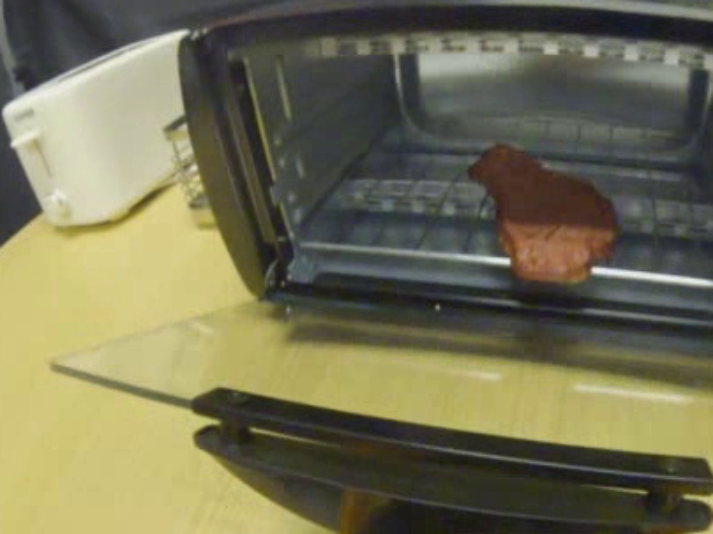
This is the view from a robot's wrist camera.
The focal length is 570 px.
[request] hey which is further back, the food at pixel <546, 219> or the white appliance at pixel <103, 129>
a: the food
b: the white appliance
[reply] b: the white appliance
